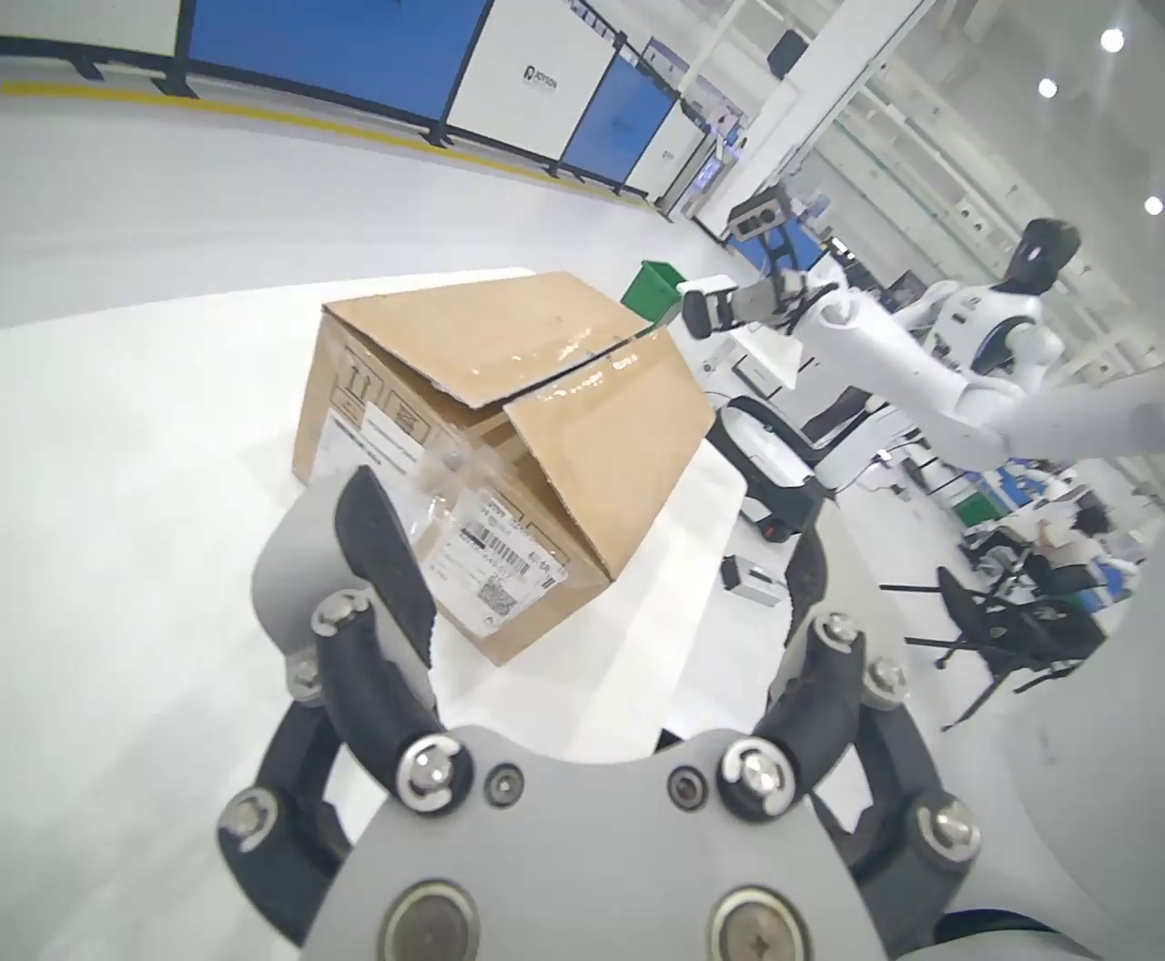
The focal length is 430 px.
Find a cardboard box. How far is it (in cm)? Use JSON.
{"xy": [535, 371], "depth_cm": 29.1}
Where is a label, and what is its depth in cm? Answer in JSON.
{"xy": [487, 571], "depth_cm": 29.3}
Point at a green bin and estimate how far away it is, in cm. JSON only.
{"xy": [653, 295], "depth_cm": 203.1}
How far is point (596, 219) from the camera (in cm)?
363.0
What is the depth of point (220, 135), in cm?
152.1
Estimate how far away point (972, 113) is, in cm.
392.1
